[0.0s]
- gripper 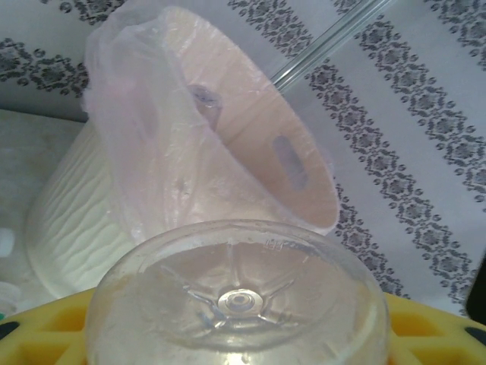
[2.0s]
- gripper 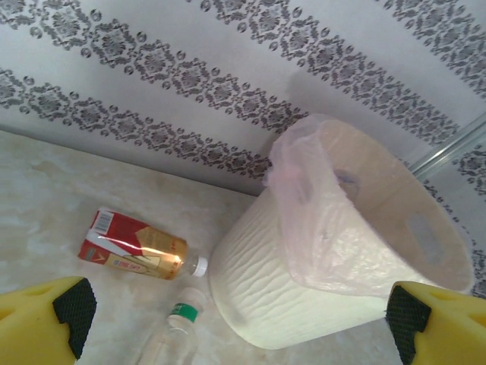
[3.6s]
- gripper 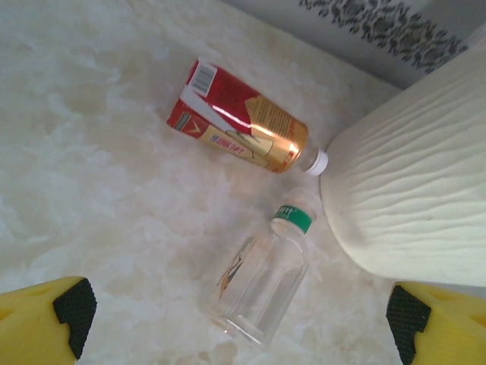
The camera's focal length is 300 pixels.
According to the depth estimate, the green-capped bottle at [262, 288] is 0.270 meters from the camera.
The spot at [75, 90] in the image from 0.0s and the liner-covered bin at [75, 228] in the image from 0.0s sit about 0.299 meters from each other.
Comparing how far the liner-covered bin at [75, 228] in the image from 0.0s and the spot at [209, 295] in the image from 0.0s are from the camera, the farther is the liner-covered bin at [75, 228] in the image from 0.0s.
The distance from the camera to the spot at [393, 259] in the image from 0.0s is 0.633 meters.
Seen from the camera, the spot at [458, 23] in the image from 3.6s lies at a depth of 0.428 meters.
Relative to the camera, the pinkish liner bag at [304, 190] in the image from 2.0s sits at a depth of 0.311 meters.
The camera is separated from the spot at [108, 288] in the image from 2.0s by 0.409 meters.
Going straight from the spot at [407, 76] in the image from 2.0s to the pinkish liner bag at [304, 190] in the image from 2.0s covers 0.404 meters.
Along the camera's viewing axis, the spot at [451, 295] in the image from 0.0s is 0.581 meters out.
